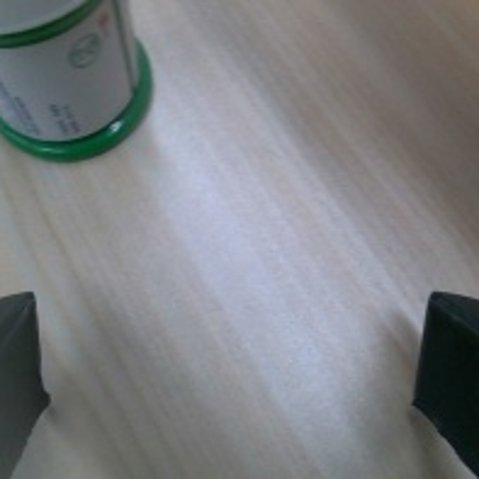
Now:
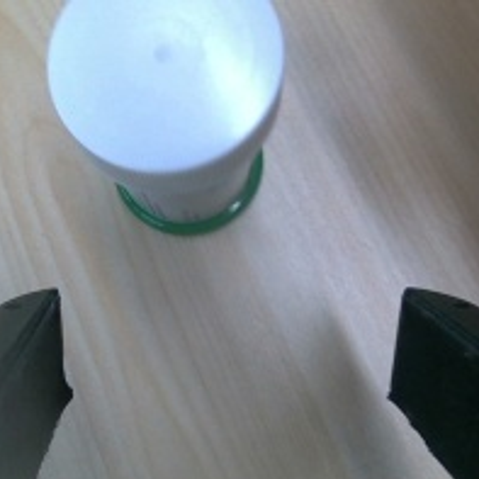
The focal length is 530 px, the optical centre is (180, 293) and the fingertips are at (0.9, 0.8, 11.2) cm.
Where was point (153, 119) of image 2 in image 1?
out of view
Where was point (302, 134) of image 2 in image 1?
[190, 45]
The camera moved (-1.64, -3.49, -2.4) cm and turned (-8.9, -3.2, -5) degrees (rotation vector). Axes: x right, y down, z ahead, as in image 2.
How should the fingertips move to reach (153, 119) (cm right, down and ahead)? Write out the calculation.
Match in image 1: out of view, so can't triangulate
Estimated depth ≈ 8.6 cm
Right of the camera = (x − centre x) × depth ÷ focal length = (153 − 180) × 8.6 ÷ 530 = -0.4 cm
Down from the camera = (y − centre y) × depth ÷ focal length = (119 − 293) × 8.6 ÷ 530 = -2.8 cm
From the fingertips = (right, down, depth) − fingertips = (-0.4, -2.8, 8.6) − (0.9, 0.8, 11.2) = (-1.3, -3.6, -2.6) cm
Between the fingers? no
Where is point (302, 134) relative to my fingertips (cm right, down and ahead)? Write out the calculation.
Match in image 1: (190, 45)
Lens distortion: small
With the camera's turn undone = (190, 45) rotated by (8.9, 3.2, 5) degrees = (250, -62)
Shift in y = -62 − 134 = -196 px
Pixels from centre = -62 − 293 = -355 px
Depth = (focal length × move down − pixels from centre × move ahead) ÷ shift = (530 × (-3.49) − (-355) × (-2.4)) ÷ (-196) = (-1849.7 − 852) ÷ (-196) = -2701.7 ÷ (-196) = 13.8 cm
Right of the camera = (x − centre x) × depth ÷ focal length = (302 − 180) × 13.8 ÷ 530 = 3.2 cm
Down from the camera = (y − centre y) × depth ÷ focal length = (134 − 293) × 13.8 ÷ 530 = -4.1 cm
From the fingertips = (right, down, depth) − fingertips = (3.2, -4.1, 13.8) − (0.9, 0.8, 11.2) = (2.3, -4.9, 2.6) cm
Between the fingers? no
